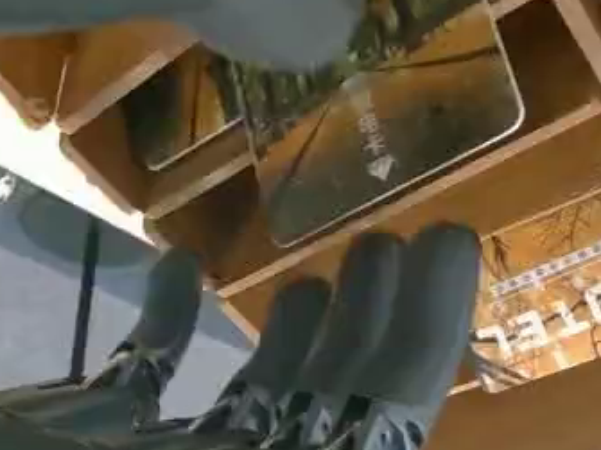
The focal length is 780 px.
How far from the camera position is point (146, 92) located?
183 millimetres

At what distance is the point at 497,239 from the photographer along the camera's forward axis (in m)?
0.178

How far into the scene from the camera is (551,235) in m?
0.170

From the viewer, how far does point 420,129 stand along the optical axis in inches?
5.32

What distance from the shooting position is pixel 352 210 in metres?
0.142
